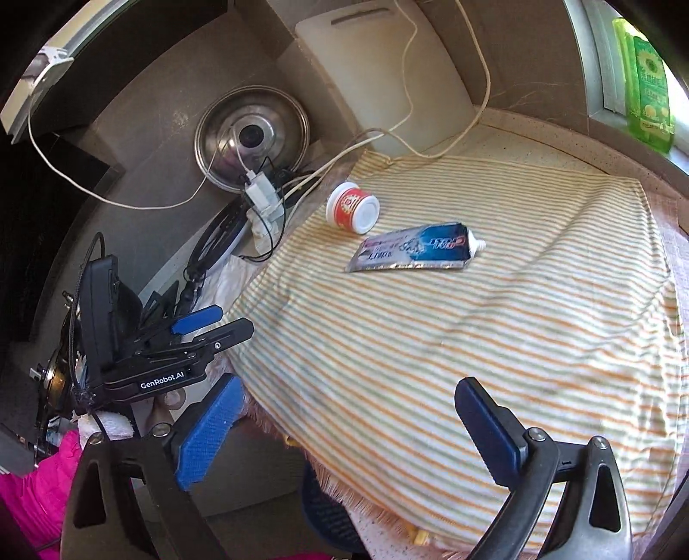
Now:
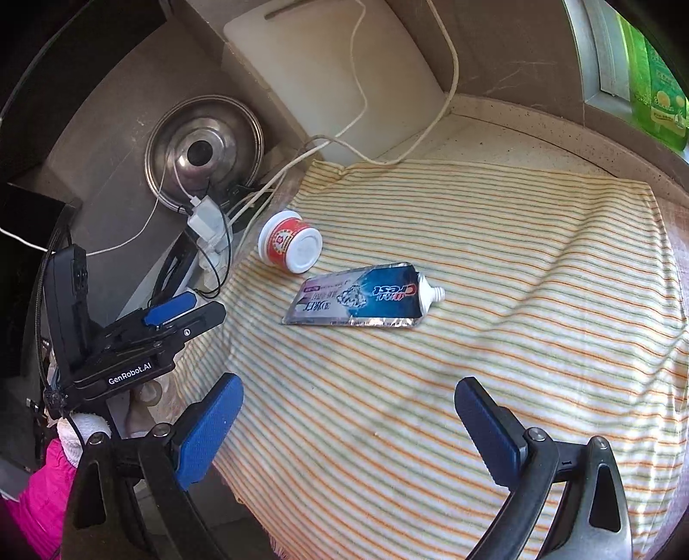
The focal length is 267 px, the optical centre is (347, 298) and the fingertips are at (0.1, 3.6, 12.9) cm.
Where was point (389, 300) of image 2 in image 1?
[443, 248]
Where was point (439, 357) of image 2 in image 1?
[486, 287]
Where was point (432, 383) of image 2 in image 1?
[483, 304]
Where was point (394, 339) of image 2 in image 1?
[448, 277]
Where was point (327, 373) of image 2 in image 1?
[390, 305]
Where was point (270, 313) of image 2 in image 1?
[330, 266]
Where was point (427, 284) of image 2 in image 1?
[473, 236]
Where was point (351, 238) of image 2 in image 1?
[403, 210]
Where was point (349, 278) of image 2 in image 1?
[408, 234]
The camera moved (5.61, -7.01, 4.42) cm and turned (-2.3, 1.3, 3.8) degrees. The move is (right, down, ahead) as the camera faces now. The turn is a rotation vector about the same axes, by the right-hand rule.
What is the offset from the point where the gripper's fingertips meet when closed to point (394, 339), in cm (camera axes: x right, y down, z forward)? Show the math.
Same point in image 1: (448, 277)
Lens distortion: small
With the camera's turn undone = (448, 277) rotated by (2.3, -1.3, -3.8) degrees = (440, 260)
Disparity in y = 260 - 339 = -79 px
Pixels from centre = 260 - 298 = -38 px
Depth = (focal length * move down - pixels from centre * move ahead) / disparity = (267 * (-7.01) - (-38) * 4.42) / (-79) = (-1871.67 - (-167.96)) / (-79) = -1703.71 / (-79) = 21.6 cm
Right of the camera: about 3.9 cm
Down from the camera: about 3.4 cm
Offset = (right, down, depth) - fingertips = (3.9, 3.4, 21.6) - (0.1, 3.6, 12.9) = (3.8, -0.2, 8.7) cm
Between the fingers? no
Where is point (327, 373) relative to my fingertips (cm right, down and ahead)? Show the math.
Same point in image 1: (390, 305)
Lens distortion: small
With the camera's turn undone = (390, 305) rotated by (2.3, -1.3, -3.8) degrees = (384, 292)
Disparity in y = 292 - 373 = -81 px
Pixels from centre = 292 - 298 = -6 px
Depth = (focal length * move down - pixels from centre * move ahead) / disparity = (267 * (-7.01) - (-6) * 4.42) / (-81) = (-1871.67 - (-26.52)) / (-81) = -1845.15 / (-81) = 22.8 cm
Right of the camera: about -1.8 cm
Down from the camera: about 6.6 cm
Offset = (right, down, depth) - fingertips = (-1.8, 6.6, 22.8) - (0.1, 3.6, 12.9) = (-1.9, 3.0, 9.9) cm
Between the fingers? no
